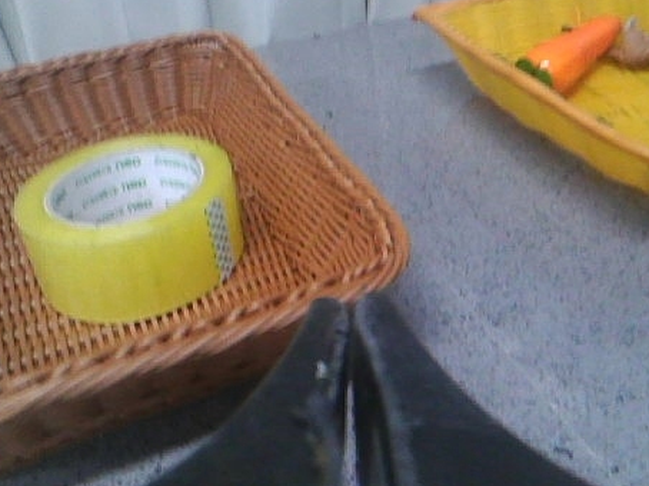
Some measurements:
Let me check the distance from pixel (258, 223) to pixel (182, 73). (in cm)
My estimate is 18.1 centimetres.
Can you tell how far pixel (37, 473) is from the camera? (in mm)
Approximately 305 millimetres.
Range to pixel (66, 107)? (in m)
That's 0.516 metres.
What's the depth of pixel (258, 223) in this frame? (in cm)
It's roughly 41.8 centimetres from the lens.
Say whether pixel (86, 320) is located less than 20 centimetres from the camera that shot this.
nope
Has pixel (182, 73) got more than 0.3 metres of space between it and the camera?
yep
